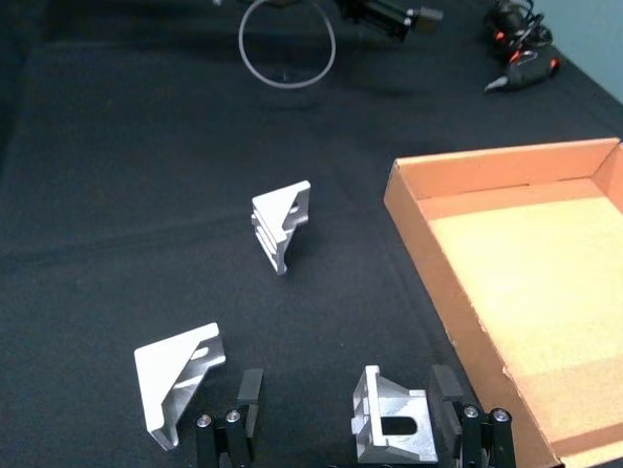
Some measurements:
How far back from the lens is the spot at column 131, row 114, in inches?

13.9 inches

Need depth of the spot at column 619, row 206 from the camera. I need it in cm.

33.7 centimeters

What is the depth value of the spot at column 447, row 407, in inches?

5.6 inches

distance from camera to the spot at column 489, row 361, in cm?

21.0 centimeters

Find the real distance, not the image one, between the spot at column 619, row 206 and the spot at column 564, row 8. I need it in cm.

69.5 centimeters

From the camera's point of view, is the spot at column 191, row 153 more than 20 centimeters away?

yep

